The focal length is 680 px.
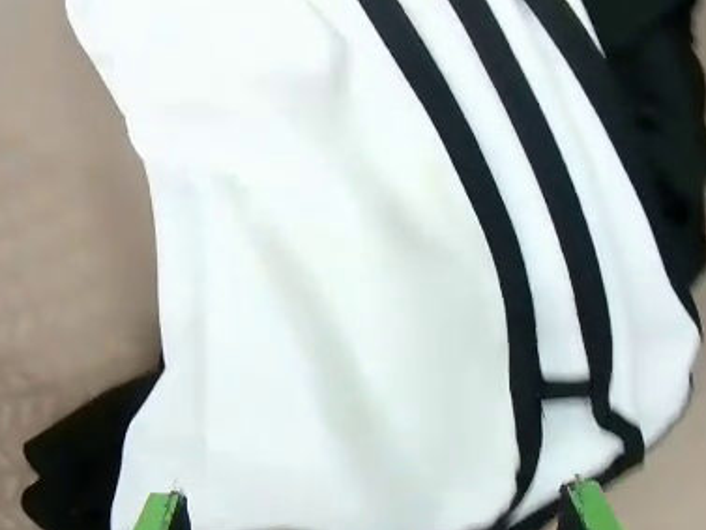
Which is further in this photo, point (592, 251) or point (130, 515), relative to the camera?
point (130, 515)

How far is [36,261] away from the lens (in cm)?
27.4

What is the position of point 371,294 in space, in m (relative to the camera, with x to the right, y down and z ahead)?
(0.006, 0.009, 0.211)

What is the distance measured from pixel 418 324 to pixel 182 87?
10.9 cm

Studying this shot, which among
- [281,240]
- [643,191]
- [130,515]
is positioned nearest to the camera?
[643,191]

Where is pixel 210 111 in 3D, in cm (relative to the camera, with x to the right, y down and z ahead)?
(-4.6, -5.0, 21.3)

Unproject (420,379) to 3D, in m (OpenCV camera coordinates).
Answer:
(0.021, 0.036, 0.210)

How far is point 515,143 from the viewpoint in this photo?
0.19 metres

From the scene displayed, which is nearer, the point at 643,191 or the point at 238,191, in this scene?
the point at 643,191

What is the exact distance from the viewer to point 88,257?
272 millimetres

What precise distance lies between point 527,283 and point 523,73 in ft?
0.21

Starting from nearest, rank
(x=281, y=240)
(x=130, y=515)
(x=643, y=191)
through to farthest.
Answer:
1. (x=643, y=191)
2. (x=281, y=240)
3. (x=130, y=515)

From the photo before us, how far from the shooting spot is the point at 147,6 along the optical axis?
209mm

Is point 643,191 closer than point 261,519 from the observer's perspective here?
Yes

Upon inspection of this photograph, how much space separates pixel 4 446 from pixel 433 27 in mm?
267

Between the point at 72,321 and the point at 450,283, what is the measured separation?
0.550 ft

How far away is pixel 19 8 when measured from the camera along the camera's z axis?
257mm

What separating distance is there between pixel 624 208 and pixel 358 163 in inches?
3.22

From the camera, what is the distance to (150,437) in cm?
23.4

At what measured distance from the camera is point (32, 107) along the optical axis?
0.864 ft

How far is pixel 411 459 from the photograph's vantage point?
209mm

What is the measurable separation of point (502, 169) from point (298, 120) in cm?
6.3

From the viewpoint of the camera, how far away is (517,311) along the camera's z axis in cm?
21.1
